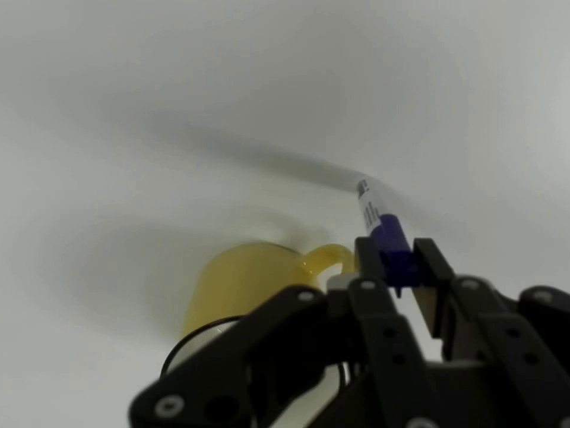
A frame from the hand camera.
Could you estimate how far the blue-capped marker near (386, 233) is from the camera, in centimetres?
18 centimetres.
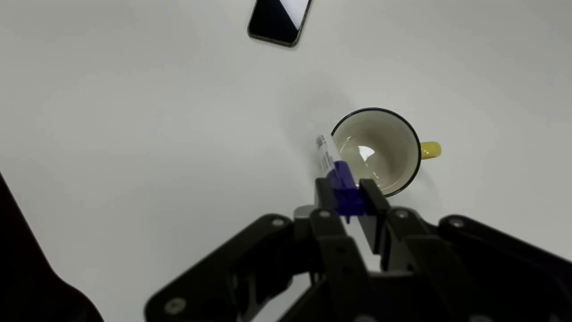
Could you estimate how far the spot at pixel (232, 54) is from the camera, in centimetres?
46 centimetres.
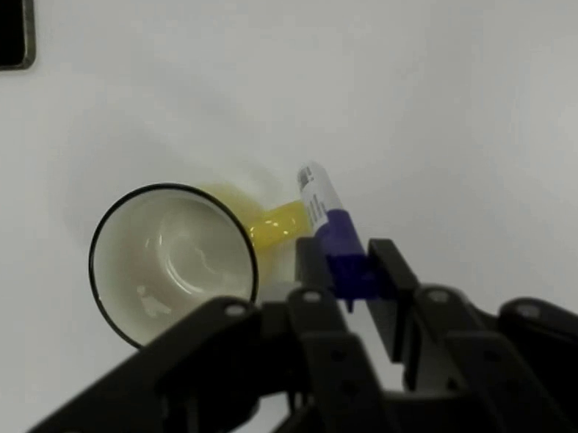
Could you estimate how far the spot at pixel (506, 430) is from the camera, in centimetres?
8 centimetres.
